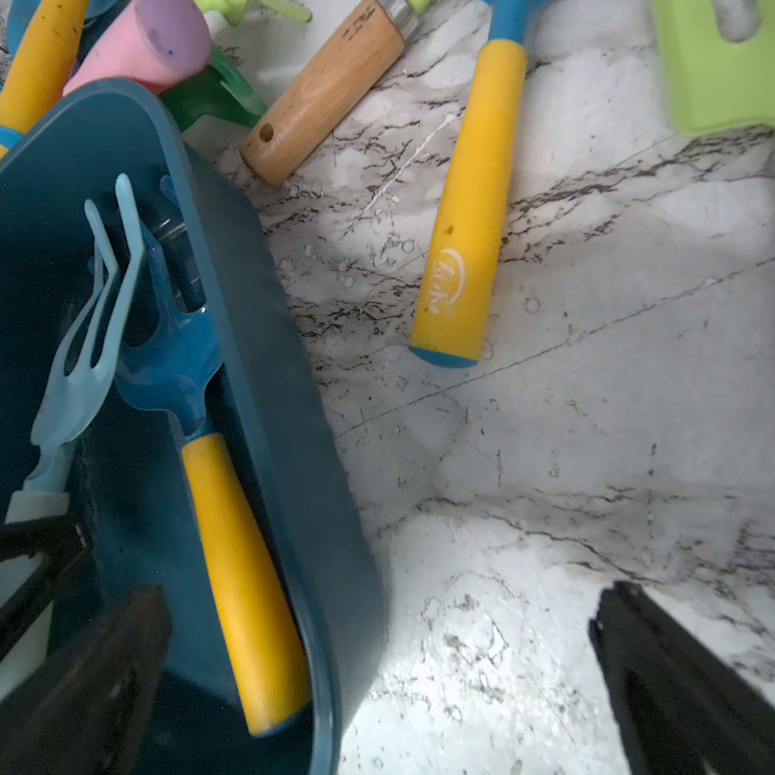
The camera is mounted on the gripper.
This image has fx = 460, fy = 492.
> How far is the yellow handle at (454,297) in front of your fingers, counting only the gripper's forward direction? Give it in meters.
0.079 meters.
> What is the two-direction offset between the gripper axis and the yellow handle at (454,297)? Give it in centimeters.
Right by 2.3 centimeters, then up by 3.7 centimeters.
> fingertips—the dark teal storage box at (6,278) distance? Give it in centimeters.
24.0 centimeters.
